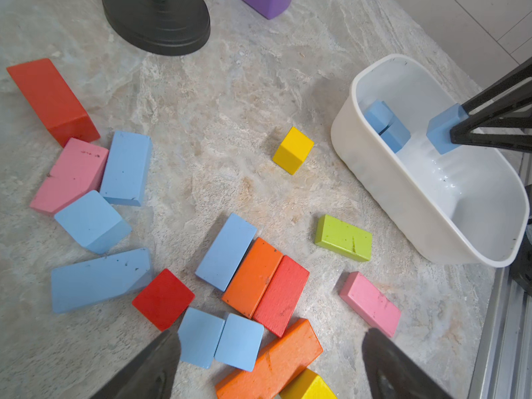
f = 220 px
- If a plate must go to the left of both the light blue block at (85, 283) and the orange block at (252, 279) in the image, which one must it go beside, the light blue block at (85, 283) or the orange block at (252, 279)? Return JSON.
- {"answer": "the light blue block"}
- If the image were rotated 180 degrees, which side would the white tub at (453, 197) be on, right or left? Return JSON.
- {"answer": "left"}
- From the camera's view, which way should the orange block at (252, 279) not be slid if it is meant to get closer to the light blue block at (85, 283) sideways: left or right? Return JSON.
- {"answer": "right"}
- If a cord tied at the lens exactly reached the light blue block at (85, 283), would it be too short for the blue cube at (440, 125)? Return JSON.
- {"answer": "yes"}
